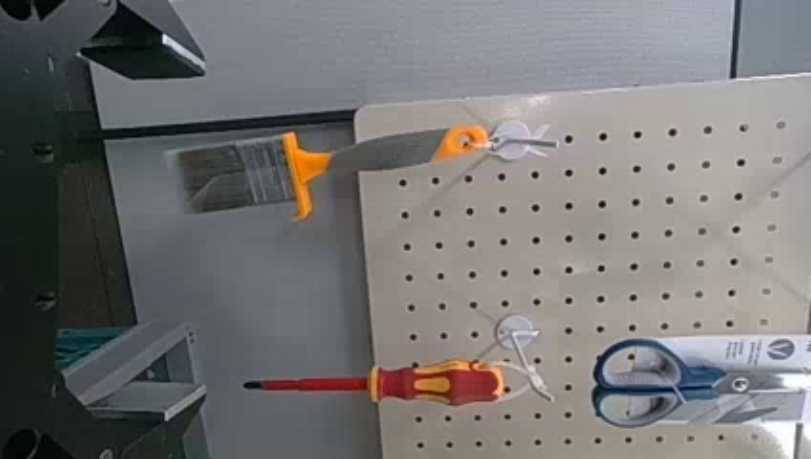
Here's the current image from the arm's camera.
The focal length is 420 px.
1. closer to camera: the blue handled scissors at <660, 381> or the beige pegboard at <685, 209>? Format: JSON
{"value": "blue handled scissors"}
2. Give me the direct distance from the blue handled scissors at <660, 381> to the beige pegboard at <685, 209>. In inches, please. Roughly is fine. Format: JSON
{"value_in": 6}
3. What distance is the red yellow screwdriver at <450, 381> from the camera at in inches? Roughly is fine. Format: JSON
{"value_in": 12}
